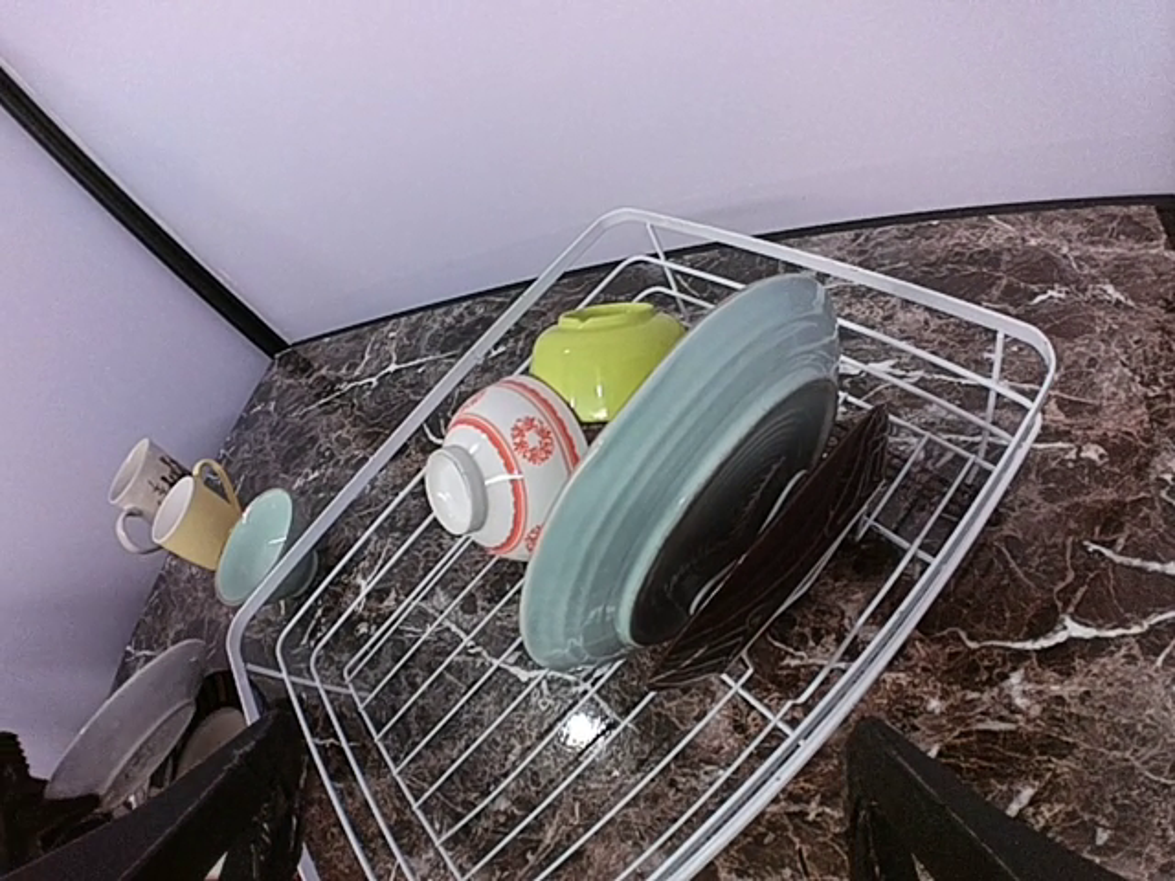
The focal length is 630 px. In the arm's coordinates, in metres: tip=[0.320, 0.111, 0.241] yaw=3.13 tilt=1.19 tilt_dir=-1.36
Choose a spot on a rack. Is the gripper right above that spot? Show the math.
Rack: pixel (470, 762)
Where the gripper would land: (804, 820)
Offset right in the image ≈ -0.202 m
Offset up in the image ≈ 0.053 m
Image right, in the arm's axes = (cos(yaw), sin(yaw)) = (cos(3.13), sin(3.13)) = (-1.000, 0.012)
Image up, in the arm's axes = (-sin(yaw), cos(yaw)) = (-0.012, -1.000)
Move = offset right × image right + offset up × image up = -0.202 × (-1.000, 0.012) + 0.053 × (-0.012, -1.000) = (0.201, -0.055) m
Target = tip + move = (0.320, 0.111) + (0.201, -0.055) = (0.521, 0.056) m
Length of the move = √(0.201² + (-0.055)²) = 0.208 m
Lined up (within 0.02 m)? 0.208 ≥ 0.02, so no
